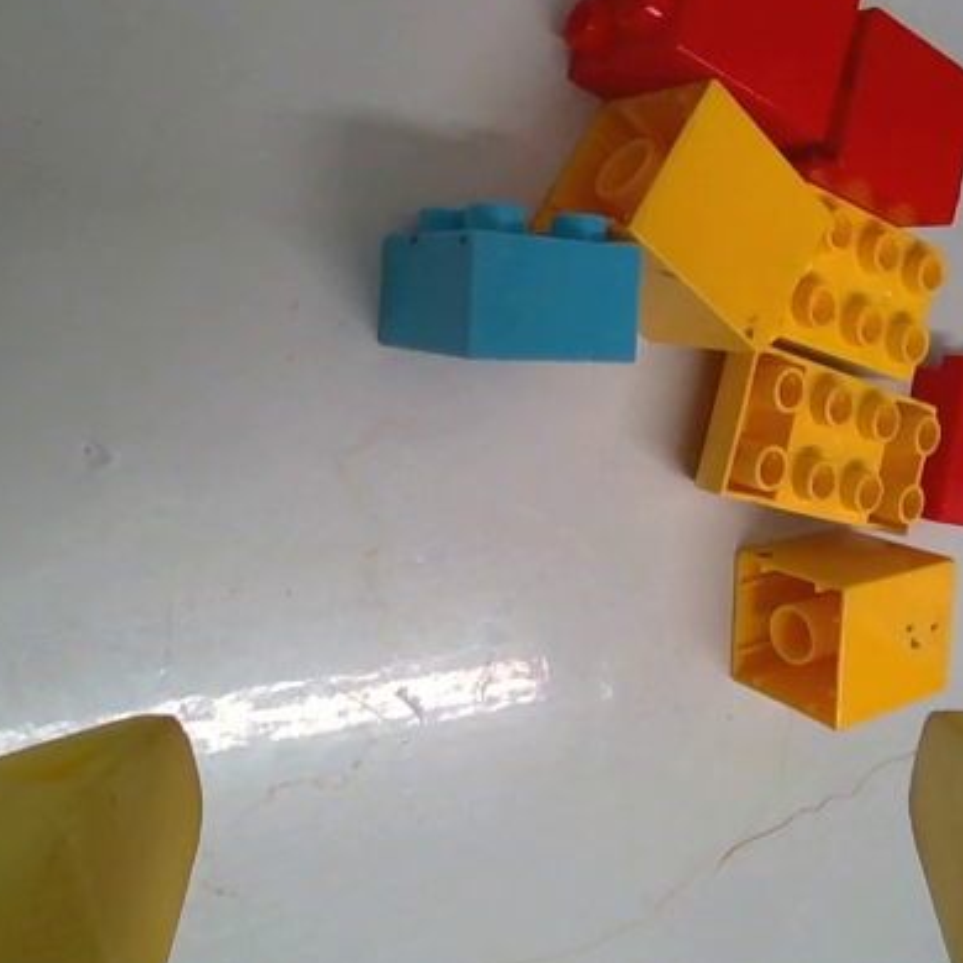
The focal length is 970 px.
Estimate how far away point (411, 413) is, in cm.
17.4
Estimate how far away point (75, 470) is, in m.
0.144
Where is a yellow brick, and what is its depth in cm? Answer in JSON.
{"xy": [840, 613], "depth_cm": 20.0}
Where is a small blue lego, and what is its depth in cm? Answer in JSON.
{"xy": [477, 287], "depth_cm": 14.3}
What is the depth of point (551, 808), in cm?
20.3
